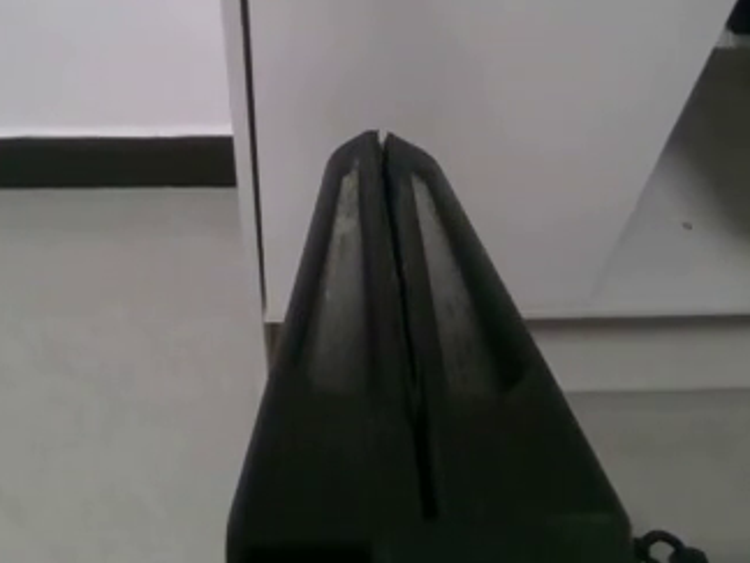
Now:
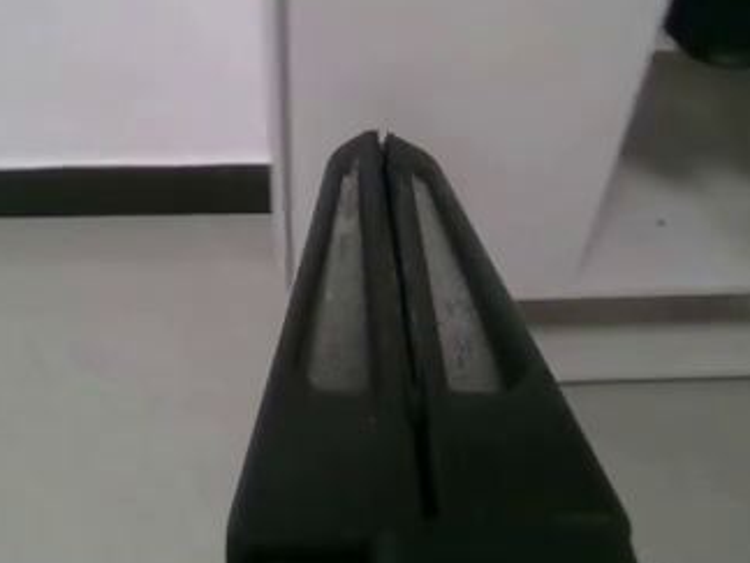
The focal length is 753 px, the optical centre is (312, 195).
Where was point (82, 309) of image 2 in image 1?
[38, 299]
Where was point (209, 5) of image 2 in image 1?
out of view
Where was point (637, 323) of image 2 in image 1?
[652, 328]
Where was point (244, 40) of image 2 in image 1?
[216, 1]
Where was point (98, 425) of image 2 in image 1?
[52, 435]
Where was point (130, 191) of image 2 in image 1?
[93, 163]
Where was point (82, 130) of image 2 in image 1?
[35, 98]
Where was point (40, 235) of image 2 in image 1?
out of view
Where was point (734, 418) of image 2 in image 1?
out of view
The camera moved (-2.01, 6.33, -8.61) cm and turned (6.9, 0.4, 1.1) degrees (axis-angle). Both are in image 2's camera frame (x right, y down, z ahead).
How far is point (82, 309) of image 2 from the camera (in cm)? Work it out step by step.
Match in image 1: (38, 299)
Lens distortion: small
With the camera's turn undone = (38, 299) rotated by (-6.9, -0.4, -1.1) degrees = (28, 399)
Parallax in y = 399 − 309 = 90 px
Pixels from centre = 399 − 195 = 204 px
Depth = (focal length × move down − pixels from centre × move ahead) ÷ parallax = (753 × 6.33 − 204 × (-8.61)) ÷ 90 = (4766.49 − (-1756.44)) ÷ 90 = 6522.93 ÷ 90 = 72.5 cm
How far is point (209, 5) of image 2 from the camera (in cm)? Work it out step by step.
Match in image 1: out of view, so can't triangulate
Depth ≈ 67.5 cm
